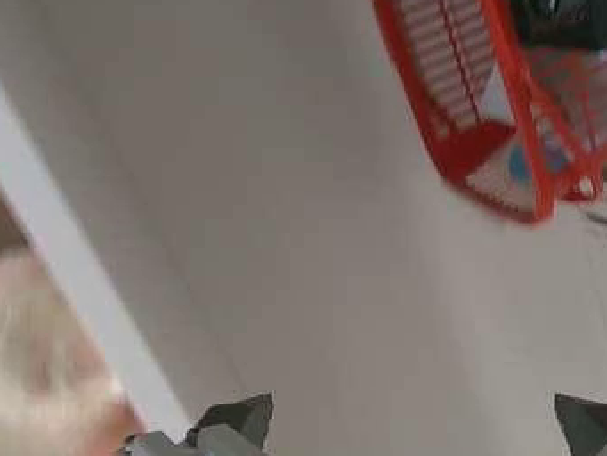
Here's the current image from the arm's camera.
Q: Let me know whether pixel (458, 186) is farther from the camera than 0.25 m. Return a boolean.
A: True
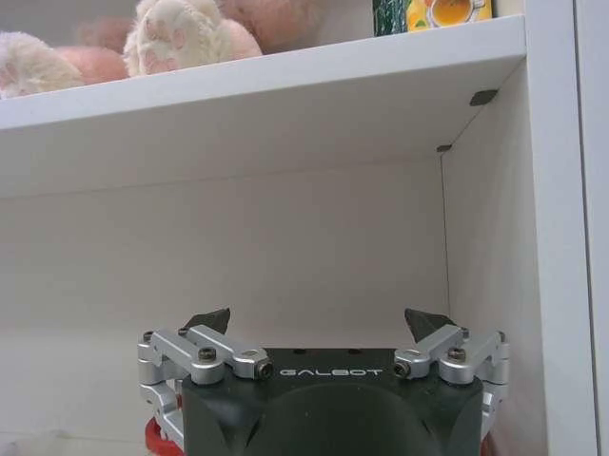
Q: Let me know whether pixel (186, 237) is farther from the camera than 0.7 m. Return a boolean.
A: False
